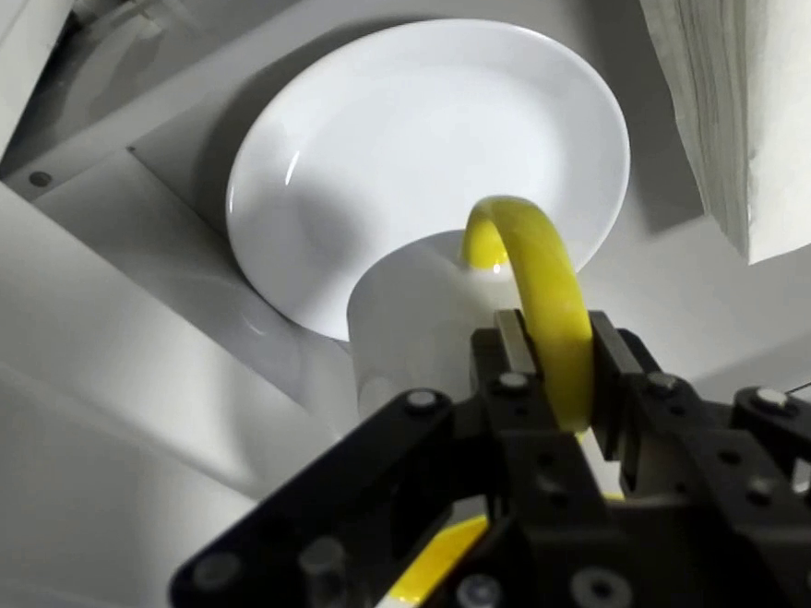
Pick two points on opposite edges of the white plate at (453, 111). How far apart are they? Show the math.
Actual size ~ 17.7 cm
Edge pixels: (227, 226), (618, 107)
Size in pixels = sqrt((618 - 227)**2 + (226 - 107)**2) = 409 px
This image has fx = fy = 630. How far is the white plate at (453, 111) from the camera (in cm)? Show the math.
Distance from the camera = focal length * actual size / size in pixels = 630 * 17.7 / 409 = 27.3 cm
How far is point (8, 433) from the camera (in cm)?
10.8
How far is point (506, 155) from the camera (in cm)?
29.8
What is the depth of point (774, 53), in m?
0.222
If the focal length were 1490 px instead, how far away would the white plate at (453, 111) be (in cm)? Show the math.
Distance from the camera = focal length * actual size / size in pixels = 1490 * 17.7 / 409 = 64.5 cm
